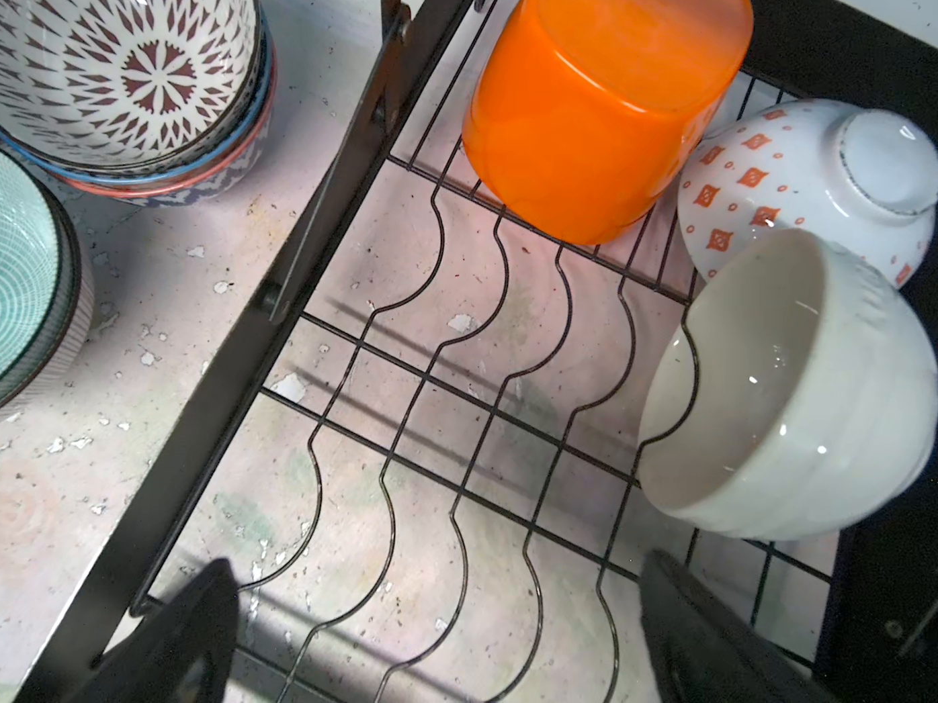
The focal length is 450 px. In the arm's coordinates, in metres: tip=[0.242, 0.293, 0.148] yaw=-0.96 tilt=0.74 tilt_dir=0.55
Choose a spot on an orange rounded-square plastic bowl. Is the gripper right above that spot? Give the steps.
Orange rounded-square plastic bowl: at (601, 79)
Spot straight below the gripper: (414, 507)
Gap right in the picture: about 0.066 m
Gap up in the picture: about 0.147 m
Picture right, in the arm's axes = (cos(yaw), sin(yaw)) = (cos(-0.96), sin(-0.96)) = (0.574, -0.819)
Picture up, in the arm's axes = (-sin(yaw), cos(yaw)) = (0.819, 0.574)
Move = gap right * picture right + gap up * picture up = 0.066 * (0.574, -0.819) + 0.147 * (0.819, 0.574) = (0.158, 0.030) m
Goal = tip + move = (0.242, 0.293) + (0.158, 0.030) = (0.400, 0.323) m
Length of the move = sqrt(0.158^2 + 0.030^2) = 0.161 m
Lined up (within 0.02 m)? 0.161 >= 0.02, so no
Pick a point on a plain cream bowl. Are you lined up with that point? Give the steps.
Plain cream bowl: at (789, 386)
Spot straight below the gripper: (414, 507)
Gap right in the picture: about 0.111 m
Gap up in the picture: about 0.041 m
Picture right, in the arm's axes = (cos(yaw), sin(yaw)) = (cos(-0.96), sin(-0.96)) = (0.574, -0.819)
Picture up, in the arm's axes = (-sin(yaw), cos(yaw)) = (0.819, 0.574)
Move = gap right * picture right + gap up * picture up = 0.111 * (0.574, -0.819) + 0.041 * (0.819, 0.574) = (0.097, -0.067) m
Goal = tip + move = (0.242, 0.293) + (0.097, -0.067) = (0.339, 0.226) m
Length of the move = sqrt(0.097^2 + (-0.067)^2) = 0.118 m
Lined up (within 0.02 m)? 0.118 >= 0.02, so no
